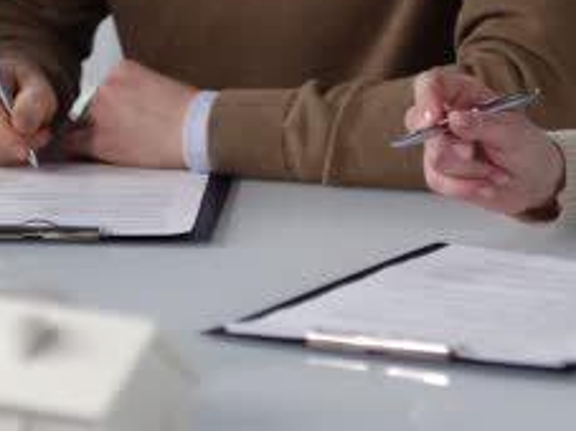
how long is the clipboard clip at pixel (379, 346)
Round it. Say it as you would aloud. Answer: Nine centimetres.
The white paper document at pixel (475, 308) and the shirt cuff at pixel (199, 133): which one is nearer to the camera? Answer: The white paper document.
Depth reading at the black clipboard at pixel (455, 356)? Round it. Say it as you would aloud. Answer: One hundred seventy-seven centimetres.
